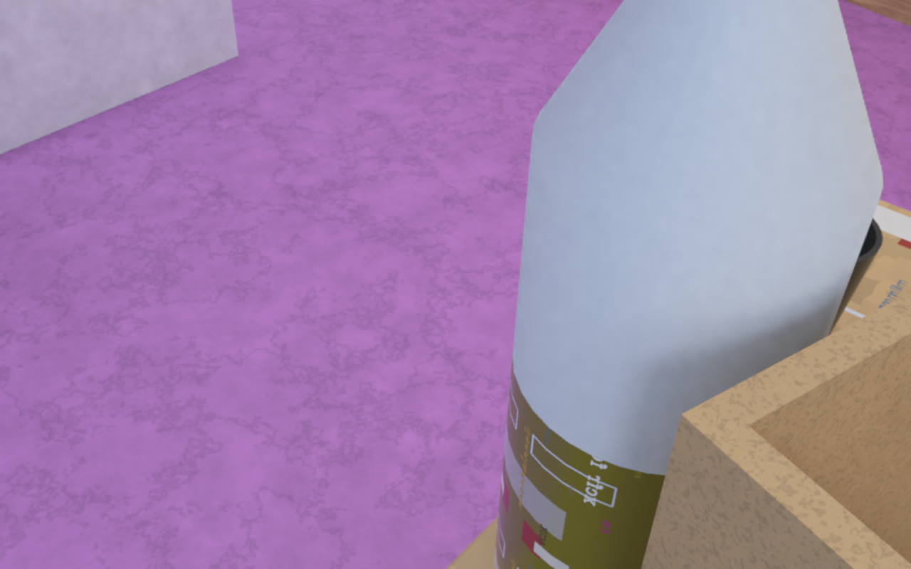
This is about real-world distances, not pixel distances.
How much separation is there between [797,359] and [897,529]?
13.4cm

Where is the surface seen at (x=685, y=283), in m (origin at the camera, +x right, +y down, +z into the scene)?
(0.053, 0.000, 0.214)

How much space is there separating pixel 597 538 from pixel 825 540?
0.123 metres

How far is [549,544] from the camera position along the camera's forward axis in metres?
0.295

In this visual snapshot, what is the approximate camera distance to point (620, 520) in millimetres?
271

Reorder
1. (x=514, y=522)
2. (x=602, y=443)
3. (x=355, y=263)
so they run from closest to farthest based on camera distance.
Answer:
1. (x=602, y=443)
2. (x=514, y=522)
3. (x=355, y=263)

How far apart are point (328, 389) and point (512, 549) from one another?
113.7 centimetres

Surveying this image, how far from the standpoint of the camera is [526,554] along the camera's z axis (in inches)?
12.22

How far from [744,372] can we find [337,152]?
5.885ft

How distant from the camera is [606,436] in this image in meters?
0.253

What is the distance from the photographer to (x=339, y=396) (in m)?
1.423

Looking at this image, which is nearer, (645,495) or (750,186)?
(750,186)

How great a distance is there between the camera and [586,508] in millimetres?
274

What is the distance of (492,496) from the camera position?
1.285m

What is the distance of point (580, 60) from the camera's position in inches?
9.23

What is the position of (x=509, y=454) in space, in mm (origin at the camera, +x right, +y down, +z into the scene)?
(18, 55, 303)

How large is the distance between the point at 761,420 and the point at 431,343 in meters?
1.340

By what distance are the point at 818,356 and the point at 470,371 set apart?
4.202 ft

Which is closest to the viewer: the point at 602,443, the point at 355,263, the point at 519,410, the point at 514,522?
the point at 602,443

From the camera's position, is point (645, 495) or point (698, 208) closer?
point (698, 208)

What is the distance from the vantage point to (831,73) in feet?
0.671

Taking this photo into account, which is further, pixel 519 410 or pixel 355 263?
pixel 355 263

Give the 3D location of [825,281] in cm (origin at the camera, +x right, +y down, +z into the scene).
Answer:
(8.8, -0.1, 22.1)
